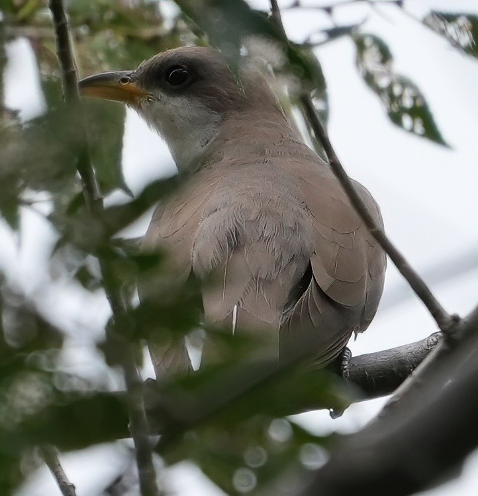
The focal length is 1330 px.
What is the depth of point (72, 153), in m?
0.242
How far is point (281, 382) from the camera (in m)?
0.238
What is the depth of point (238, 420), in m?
0.238
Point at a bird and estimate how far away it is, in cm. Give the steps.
Location: (251, 211)
Edge pixels: (155, 55), (335, 357)
Apparent size = sqrt((335 - 155)^2 + (357 - 55)^2) = 352 px
Physical size: about 11.5 cm
Depth = focal length * physical size / apparent size = 1330 * 11.5 / 352 = 43.5 cm
